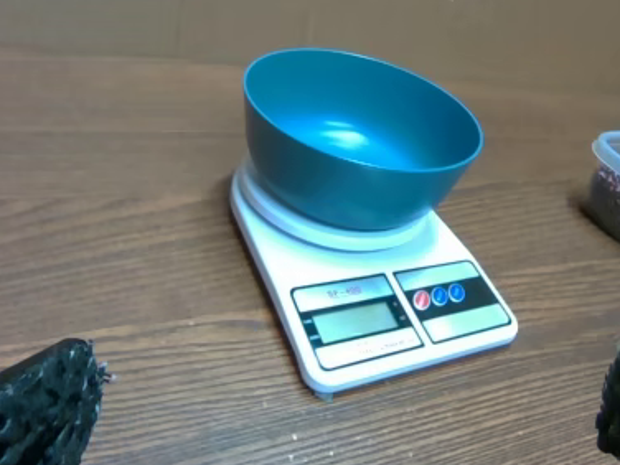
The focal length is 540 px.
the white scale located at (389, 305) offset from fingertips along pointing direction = 19.1 centimeters.
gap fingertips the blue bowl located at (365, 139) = 35.9 centimeters.
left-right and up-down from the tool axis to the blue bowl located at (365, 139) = Right by 0.3 centimeters and down by 9.4 centimeters.
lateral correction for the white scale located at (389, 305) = Right.
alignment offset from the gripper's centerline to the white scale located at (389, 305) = Right by 1.8 centimeters and down by 14.1 centimeters.
